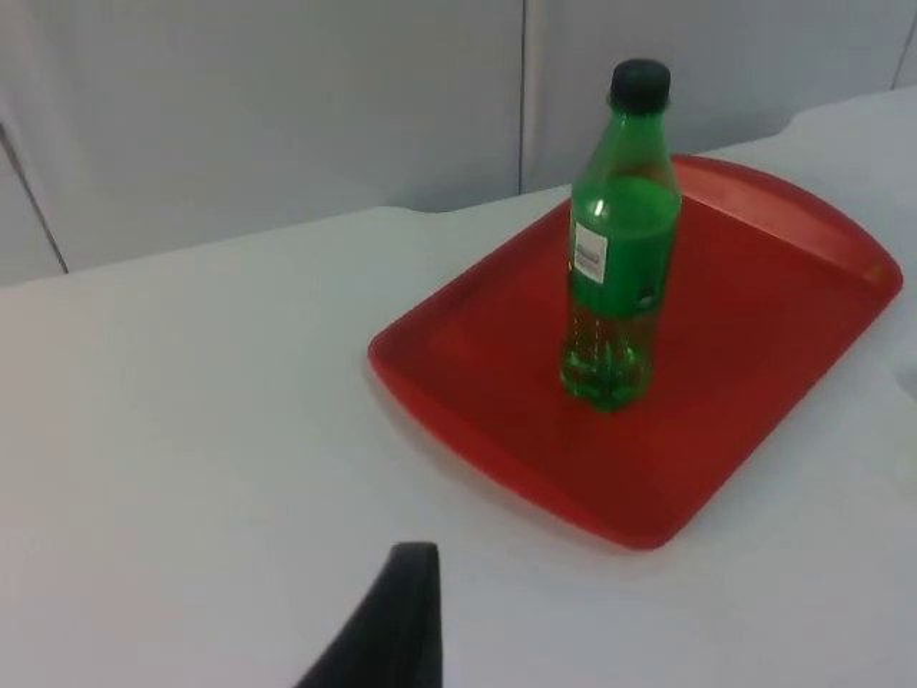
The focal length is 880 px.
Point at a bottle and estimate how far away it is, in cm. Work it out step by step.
Position in the image: (625, 199)
Edges: (570, 231), (673, 237)
Apparent size = √((673 − 570)² + (237 − 231)²) = 103 px
Actual size ≈ 5.7 cm
Distance from the camera = focal length × actual size / apparent size = 880 × 5.7 / 103 = 48.7 cm
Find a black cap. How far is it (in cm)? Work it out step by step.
Position in the image: (641, 82)
Edges: (612, 86), (669, 86)
Apparent size = 669 − 612 = 57 px
Actual size ≈ 2.8 cm
Distance from the camera = focal length × actual size / apparent size = 880 × 2.8 / 57 = 43.2 cm
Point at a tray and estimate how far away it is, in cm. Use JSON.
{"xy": [778, 280], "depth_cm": 69.0}
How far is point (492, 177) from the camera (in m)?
0.797
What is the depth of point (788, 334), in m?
0.648
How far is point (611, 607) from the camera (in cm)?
50.3
